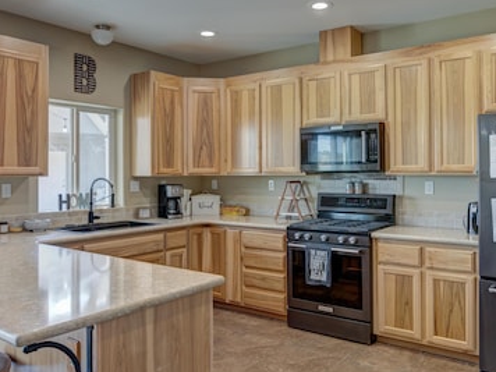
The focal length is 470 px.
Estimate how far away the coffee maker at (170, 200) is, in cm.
500.0
